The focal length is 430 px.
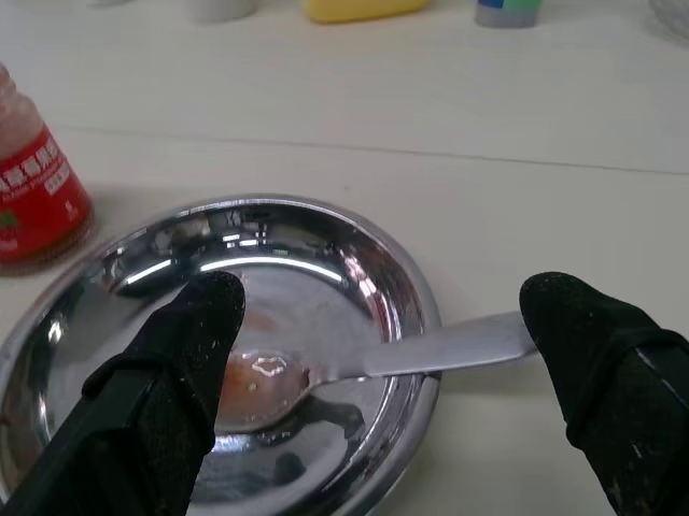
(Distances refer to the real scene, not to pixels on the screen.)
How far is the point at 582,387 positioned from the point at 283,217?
0.143 m

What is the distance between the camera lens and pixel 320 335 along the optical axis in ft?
0.552

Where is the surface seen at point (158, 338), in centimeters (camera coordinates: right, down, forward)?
(-3.0, 1.4, 7.1)

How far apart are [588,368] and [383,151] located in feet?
0.719

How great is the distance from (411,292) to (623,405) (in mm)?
98

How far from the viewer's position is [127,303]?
0.186 meters

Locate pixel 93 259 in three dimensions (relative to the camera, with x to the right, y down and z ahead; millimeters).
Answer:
(-109, 1, 186)

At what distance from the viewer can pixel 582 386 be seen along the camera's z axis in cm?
7.3

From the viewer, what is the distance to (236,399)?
0.498 ft

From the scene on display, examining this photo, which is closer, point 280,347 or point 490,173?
point 280,347

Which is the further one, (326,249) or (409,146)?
(409,146)

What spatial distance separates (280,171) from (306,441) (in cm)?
17.0

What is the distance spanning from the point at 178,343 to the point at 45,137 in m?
0.187

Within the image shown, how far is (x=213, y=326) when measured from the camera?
0.083 meters

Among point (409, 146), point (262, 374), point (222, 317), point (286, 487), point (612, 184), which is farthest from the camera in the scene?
point (409, 146)

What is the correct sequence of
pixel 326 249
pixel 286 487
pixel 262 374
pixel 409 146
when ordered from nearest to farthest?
pixel 286 487, pixel 262 374, pixel 326 249, pixel 409 146

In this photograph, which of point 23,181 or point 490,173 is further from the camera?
point 490,173

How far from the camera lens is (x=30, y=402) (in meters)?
0.151

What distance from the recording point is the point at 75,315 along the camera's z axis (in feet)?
0.574

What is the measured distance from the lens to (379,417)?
0.448 ft

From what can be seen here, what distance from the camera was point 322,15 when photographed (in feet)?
1.444

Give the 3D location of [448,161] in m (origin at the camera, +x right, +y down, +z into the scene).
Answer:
(0.068, -0.059, 0.260)

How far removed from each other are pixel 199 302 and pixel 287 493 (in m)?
0.078
